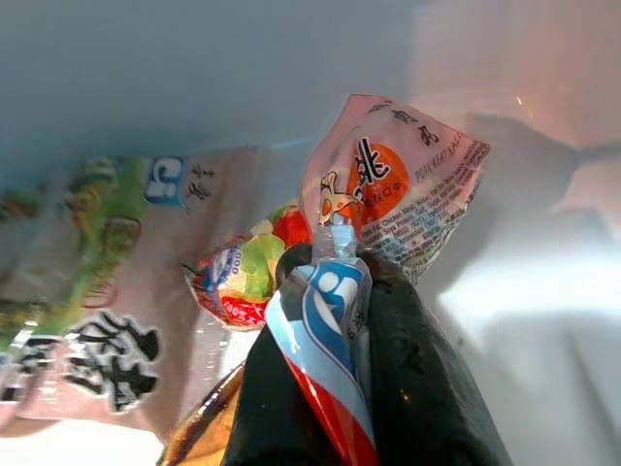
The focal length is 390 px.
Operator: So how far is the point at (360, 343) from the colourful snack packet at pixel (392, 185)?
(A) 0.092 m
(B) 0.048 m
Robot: B
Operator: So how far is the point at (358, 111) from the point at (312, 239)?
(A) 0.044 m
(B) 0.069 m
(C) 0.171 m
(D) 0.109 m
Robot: A
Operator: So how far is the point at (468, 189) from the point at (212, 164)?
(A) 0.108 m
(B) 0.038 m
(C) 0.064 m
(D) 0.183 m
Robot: A
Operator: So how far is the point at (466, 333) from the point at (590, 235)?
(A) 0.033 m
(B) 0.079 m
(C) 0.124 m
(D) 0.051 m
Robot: D
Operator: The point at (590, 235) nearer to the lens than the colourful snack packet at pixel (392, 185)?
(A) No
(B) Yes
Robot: A
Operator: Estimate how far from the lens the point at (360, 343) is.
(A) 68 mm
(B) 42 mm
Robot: A
